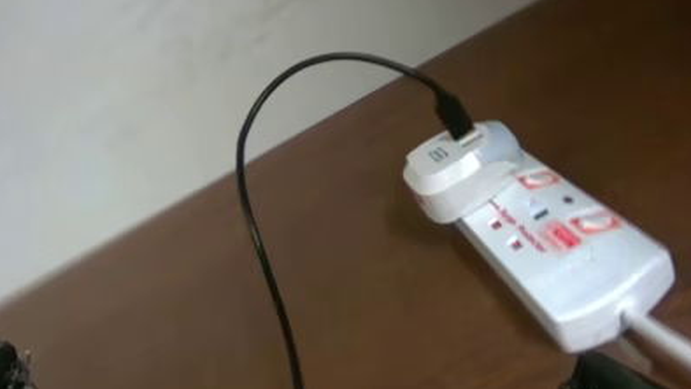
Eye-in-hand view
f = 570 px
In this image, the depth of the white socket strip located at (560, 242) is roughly 12.0 inches.
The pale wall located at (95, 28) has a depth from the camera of 20.9 inches.
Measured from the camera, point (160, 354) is 16.6 inches away.
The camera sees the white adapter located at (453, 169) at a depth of 13.7 inches.
